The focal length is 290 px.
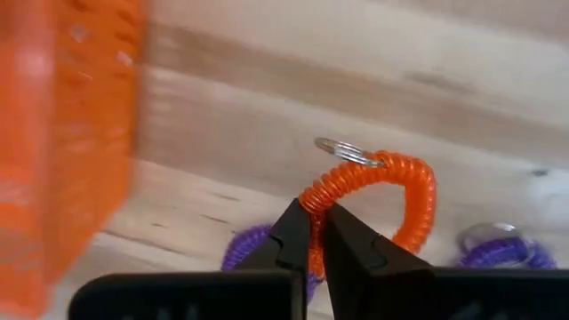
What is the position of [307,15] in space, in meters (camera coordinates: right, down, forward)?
(0.007, -0.059, 0.115)

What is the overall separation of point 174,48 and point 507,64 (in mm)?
137

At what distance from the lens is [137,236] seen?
157 mm

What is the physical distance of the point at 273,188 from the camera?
138 millimetres

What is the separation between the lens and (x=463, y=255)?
0.140 m

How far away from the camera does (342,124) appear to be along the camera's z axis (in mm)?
126

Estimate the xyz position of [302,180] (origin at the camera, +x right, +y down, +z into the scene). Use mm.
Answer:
(6, 9, 135)

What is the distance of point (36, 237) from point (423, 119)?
14.6 centimetres

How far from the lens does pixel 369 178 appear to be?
11.1cm

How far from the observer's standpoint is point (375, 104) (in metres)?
0.123

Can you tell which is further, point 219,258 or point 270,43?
point 219,258

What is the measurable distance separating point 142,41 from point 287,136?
0.075 metres

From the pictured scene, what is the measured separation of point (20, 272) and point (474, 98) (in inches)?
6.91

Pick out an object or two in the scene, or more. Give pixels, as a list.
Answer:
- small metal split ring [346,152]
- orange coil ring [383,192]

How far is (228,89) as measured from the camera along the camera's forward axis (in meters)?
0.126

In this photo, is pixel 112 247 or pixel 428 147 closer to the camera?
pixel 428 147

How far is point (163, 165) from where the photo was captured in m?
0.139

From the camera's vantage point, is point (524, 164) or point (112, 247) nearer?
point (524, 164)
